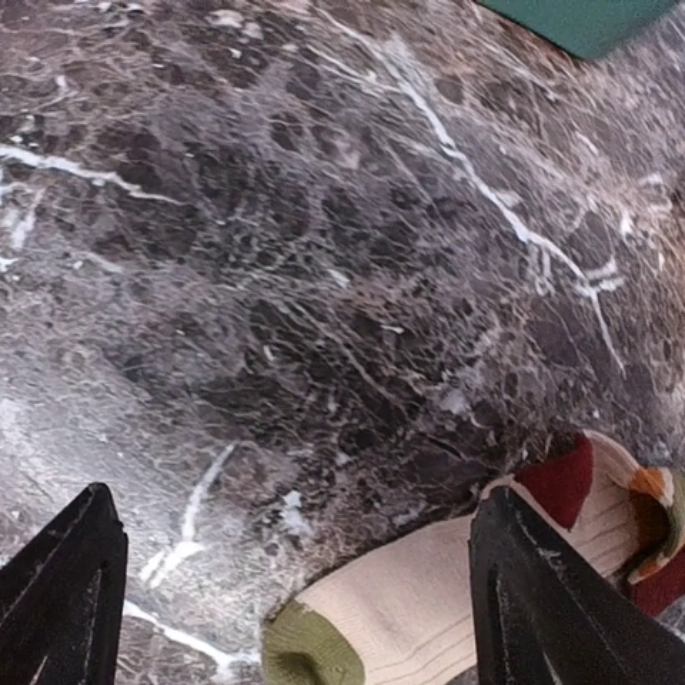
Operator: The green divided tray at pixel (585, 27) sideways from the fingers: how far (cm)?
Robot: right: 14.8
Operator: From the fingertips, how far forward (along the gripper axis) is the green divided tray (cm)? Digits only.
Robot: 19.7
